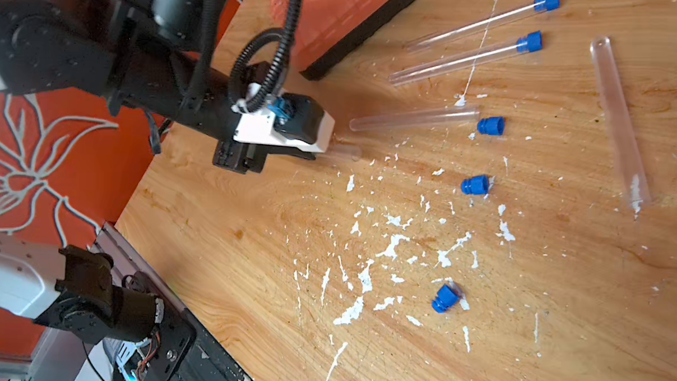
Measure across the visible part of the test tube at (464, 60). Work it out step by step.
Real span ≈ 15.6 cm
Edges: (390, 82), (541, 39)
Span in the image = √((541 - 390)² + (82 - 39)²) = 157 px
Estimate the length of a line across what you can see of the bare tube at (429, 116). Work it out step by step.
Real span ≈ 14.6 cm
Edges: (350, 123), (479, 113)
Span in the image = √((479 - 350)² + (123 - 113)²) = 129 px
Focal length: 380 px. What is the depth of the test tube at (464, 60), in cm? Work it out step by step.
Depth = focal length · real span / span in the image = 380 · 15.6 / 157 = 37.8 cm
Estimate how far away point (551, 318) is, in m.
0.28
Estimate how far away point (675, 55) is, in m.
0.29
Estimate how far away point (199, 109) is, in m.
0.34
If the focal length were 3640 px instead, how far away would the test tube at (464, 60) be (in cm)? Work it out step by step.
Depth = focal length · real span / span in the image = 3640 · 15.6 / 157 = 361.7 cm
